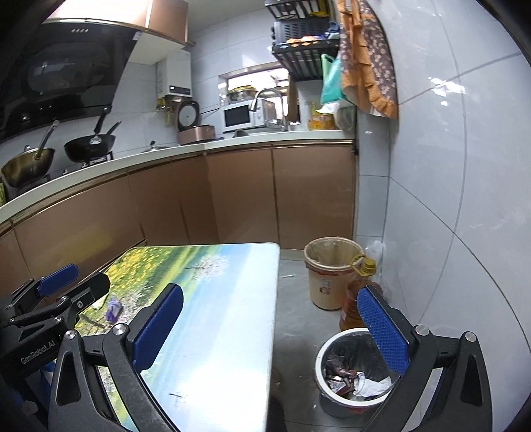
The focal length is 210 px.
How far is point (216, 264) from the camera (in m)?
0.540
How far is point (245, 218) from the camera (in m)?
1.320
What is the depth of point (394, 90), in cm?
50.7
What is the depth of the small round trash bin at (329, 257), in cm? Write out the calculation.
Actual size ≈ 34.7 cm
Edge pixels: (313, 302), (339, 236)
Apparent size = sqrt((339 - 313)^2 + (302 - 236)^2) = 71 px
Distance = focal length * actual size / apparent size = 210 * 34.7 / 71 = 102.6 cm
